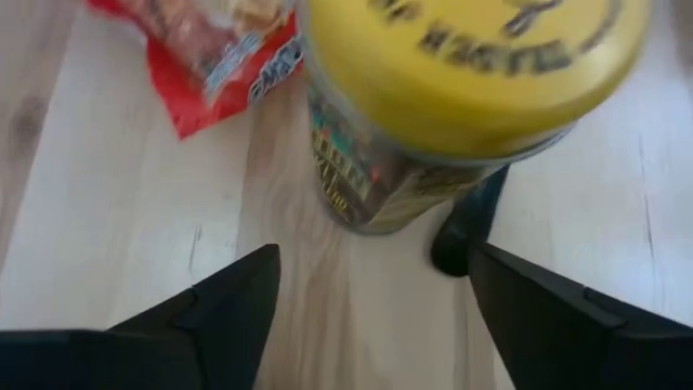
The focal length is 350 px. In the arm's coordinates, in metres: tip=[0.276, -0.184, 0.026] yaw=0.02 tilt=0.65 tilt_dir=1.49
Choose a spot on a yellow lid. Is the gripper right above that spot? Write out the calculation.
Yellow lid: pixel (433, 108)
Spot straight below the gripper: (367, 270)
Gap right in the image ~ -0.004 m
Gap up in the image ~ 0.010 m
Image right, in the arm's axes = (cos(yaw), sin(yaw)) = (cos(0.02), sin(0.02)) = (1.000, 0.020)
Image up, in the arm's axes = (-sin(yaw), cos(yaw)) = (-0.020, 1.000)
Move = gap right * image right + gap up * image up = -0.004 * (1.000, 0.020) + 0.010 * (-0.020, 1.000) = (-0.004, 0.010) m
Target = tip + move = (0.276, -0.184) + (-0.004, 0.010) = (0.272, -0.174) m
Length of the move = sqrt((-0.004)**2 + 0.010**2) = 0.011 m
Lined up (within 0.02 m)? 0.011 < 0.02, so yes
